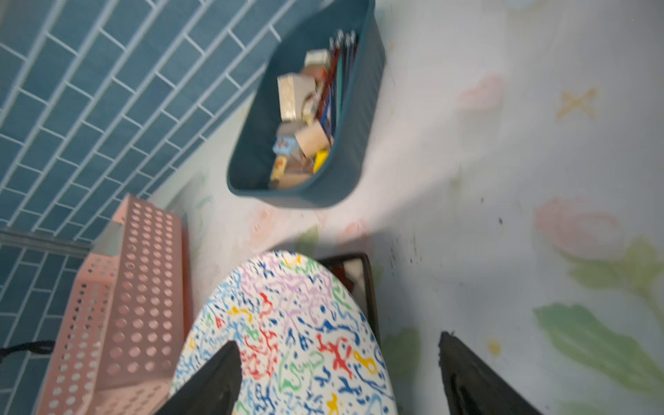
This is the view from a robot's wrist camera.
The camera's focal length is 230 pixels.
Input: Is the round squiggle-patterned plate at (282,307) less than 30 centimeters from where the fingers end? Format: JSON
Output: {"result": true}
